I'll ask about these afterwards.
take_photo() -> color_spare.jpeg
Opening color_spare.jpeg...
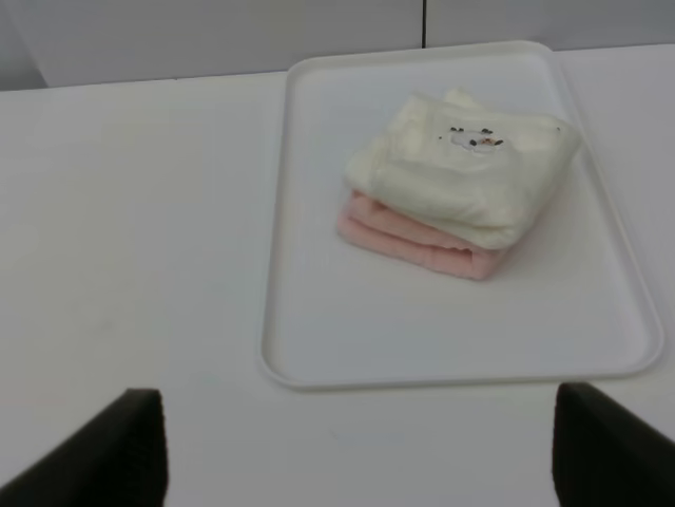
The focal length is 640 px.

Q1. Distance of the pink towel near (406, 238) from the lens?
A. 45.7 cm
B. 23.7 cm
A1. A.

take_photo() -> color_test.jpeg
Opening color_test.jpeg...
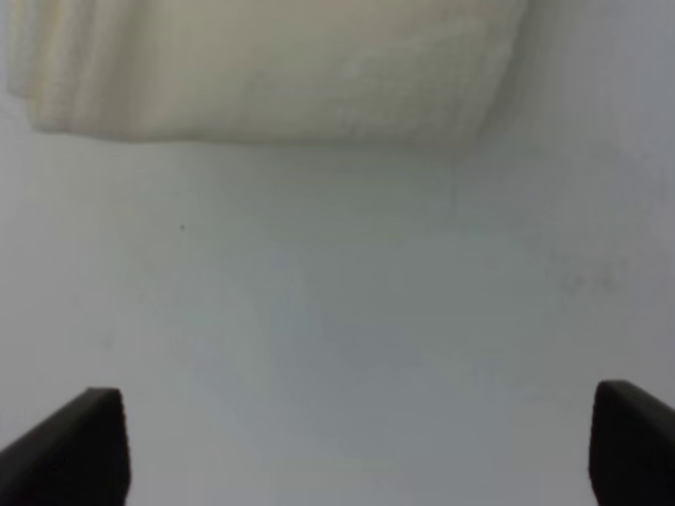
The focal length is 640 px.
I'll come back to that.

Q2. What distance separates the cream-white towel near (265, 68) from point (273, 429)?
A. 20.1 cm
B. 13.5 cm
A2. B.

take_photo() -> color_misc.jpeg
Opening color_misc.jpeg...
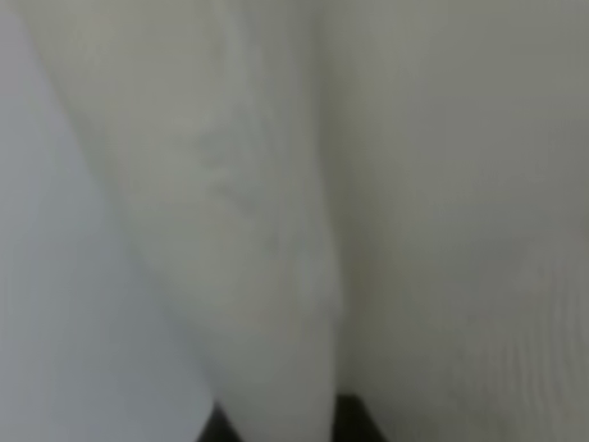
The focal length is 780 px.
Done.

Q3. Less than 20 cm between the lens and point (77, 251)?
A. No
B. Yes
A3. B.

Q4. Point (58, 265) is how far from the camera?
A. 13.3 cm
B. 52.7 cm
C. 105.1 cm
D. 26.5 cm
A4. A.

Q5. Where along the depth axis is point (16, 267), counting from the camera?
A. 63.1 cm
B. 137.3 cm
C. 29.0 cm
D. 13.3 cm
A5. D.

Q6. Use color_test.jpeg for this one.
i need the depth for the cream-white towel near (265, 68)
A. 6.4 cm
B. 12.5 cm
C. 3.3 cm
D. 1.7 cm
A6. B.

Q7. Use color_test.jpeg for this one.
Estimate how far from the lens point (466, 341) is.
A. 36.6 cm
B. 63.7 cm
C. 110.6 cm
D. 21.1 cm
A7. D.

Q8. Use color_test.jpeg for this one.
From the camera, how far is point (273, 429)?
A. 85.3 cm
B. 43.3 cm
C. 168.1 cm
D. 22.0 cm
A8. D.

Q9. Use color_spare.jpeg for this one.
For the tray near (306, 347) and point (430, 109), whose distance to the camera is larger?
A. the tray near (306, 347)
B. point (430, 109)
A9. B.

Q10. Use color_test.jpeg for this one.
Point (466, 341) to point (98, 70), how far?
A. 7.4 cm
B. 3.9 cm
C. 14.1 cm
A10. C.

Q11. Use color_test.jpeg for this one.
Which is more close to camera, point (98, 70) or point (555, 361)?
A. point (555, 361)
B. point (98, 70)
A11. B.

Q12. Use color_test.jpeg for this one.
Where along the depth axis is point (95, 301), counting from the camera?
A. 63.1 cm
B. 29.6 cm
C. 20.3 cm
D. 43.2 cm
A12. C.

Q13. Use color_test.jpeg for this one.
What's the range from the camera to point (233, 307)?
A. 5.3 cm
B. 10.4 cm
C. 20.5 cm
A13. C.

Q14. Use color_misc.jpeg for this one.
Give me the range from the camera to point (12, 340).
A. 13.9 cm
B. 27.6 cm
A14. A.

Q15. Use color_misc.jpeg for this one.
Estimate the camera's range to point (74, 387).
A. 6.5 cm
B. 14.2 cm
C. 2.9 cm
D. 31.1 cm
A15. B.

